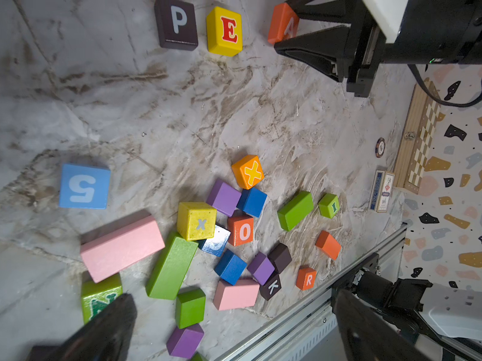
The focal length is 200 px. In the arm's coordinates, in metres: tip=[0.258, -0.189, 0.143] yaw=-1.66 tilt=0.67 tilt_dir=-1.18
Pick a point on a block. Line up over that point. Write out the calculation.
Block: at (84, 187)
Spot straight below the gripper: (157, 219)
Error right in the image: about -0.055 m
Error up in the image: about 0.039 m
Image right, in the arm's axes = (cos(yaw), sin(yaw)) = (cos(-1.66), sin(-1.66)) = (-0.089, -0.996)
Image up, in the arm's axes = (-sin(yaw), cos(yaw)) = (0.996, -0.089)
Move = error right * image right + error up * image up = -0.055 * (-0.089, -0.996) + 0.039 * (0.996, -0.089) = (0.044, 0.051) m
New position = tip + move = (0.258, -0.189) + (0.044, 0.051) = (0.302, -0.138) m
Length of the move = sqrt(0.044^2 + 0.051^2) = 0.067 m
Lined up before moving (within 0.02 m)? 0.067 >= 0.02, so no
